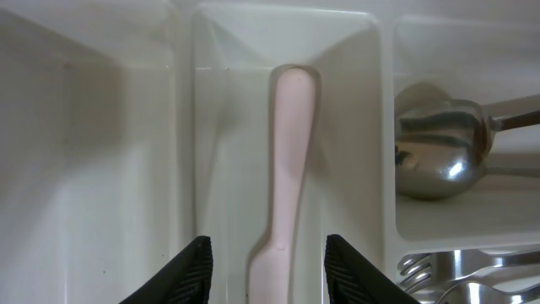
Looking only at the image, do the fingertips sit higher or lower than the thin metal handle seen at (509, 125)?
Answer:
lower
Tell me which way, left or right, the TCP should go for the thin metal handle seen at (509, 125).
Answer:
right
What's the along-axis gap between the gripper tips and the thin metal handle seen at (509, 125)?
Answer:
8.7 centimeters
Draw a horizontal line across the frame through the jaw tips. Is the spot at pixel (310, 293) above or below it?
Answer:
below
